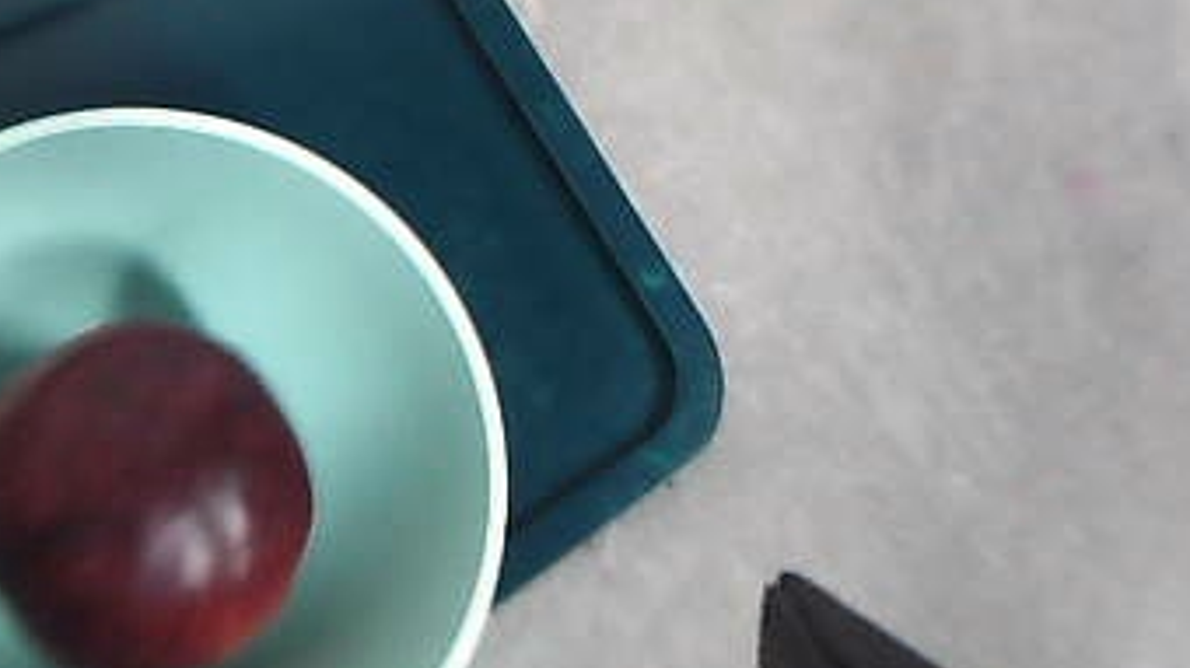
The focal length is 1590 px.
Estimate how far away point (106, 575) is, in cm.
25.7
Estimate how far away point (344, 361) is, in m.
0.305
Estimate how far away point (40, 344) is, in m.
0.313
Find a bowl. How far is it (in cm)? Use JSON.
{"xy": [407, 316], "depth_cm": 29.3}
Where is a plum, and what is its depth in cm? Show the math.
Location: (134, 501)
Opposite edges: (43, 368), (245, 641)
Size in the image = √((245 - 43)² + (641 - 368)²) = 340 px
Real size ≈ 5.7 cm
Depth = focal length · real size / size in the image = 1590 · 5.7 / 340 = 26.7 cm
